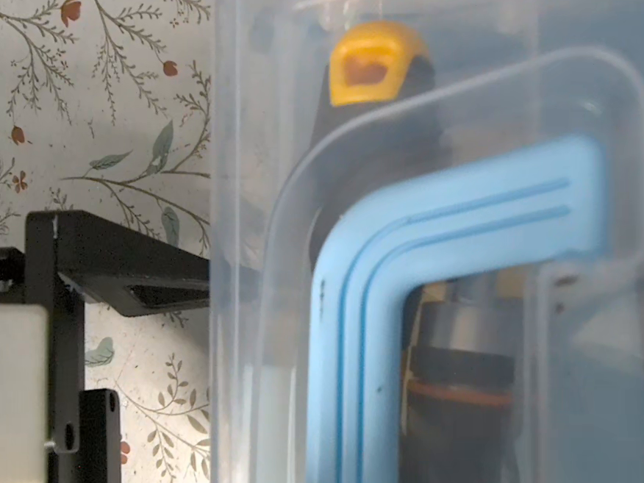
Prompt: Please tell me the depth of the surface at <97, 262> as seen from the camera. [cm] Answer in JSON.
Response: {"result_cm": 15.8}

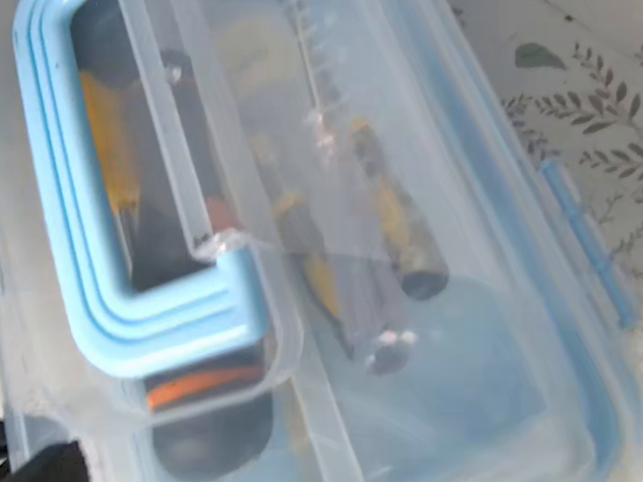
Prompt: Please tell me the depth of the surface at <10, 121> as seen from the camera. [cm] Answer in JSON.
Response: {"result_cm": 19.2}

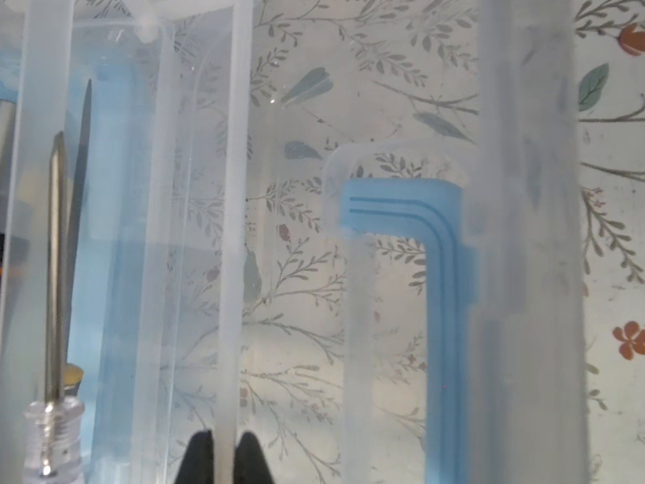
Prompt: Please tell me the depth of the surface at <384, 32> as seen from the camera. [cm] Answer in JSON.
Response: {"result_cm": 25.9}

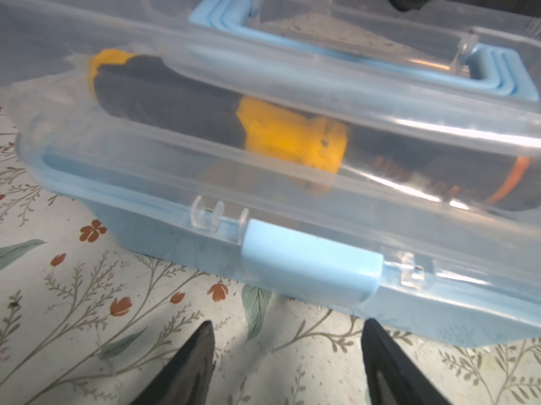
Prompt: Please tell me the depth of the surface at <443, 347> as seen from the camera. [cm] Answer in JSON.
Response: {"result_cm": 13.3}

